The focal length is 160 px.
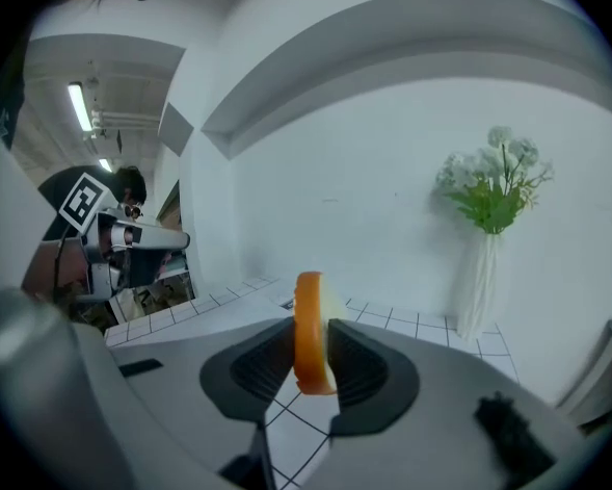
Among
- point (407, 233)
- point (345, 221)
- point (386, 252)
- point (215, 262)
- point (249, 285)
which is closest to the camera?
point (407, 233)

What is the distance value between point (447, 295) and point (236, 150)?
3.178ft

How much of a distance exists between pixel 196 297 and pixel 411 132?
127.8 cm

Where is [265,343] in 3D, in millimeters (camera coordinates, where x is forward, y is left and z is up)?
(77, 22, -54)

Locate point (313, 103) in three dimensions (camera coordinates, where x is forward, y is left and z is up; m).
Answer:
(0.381, -0.018, 0.436)

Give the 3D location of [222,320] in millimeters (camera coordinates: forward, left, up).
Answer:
(356, 212, -194)

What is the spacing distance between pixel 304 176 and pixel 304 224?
14.9 cm

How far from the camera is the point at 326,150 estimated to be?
39.5 cm

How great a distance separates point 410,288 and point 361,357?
1.140 feet

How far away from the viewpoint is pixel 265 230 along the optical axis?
24.36 inches

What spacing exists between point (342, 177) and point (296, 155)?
0.183 metres

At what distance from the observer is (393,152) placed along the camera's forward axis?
29.6 cm

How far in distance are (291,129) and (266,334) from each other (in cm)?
57.0

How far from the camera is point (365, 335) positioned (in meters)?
0.082

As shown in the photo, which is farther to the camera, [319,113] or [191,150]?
[191,150]

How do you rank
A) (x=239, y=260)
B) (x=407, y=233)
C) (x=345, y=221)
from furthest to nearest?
(x=239, y=260)
(x=345, y=221)
(x=407, y=233)

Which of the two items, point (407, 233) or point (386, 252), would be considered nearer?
point (407, 233)

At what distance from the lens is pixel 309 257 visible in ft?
1.661

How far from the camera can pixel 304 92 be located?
1.268 feet

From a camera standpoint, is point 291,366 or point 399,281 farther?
point 399,281

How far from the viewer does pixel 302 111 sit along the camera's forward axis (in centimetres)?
40.9

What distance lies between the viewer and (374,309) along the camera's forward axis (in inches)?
14.42

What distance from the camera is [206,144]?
61.0 cm
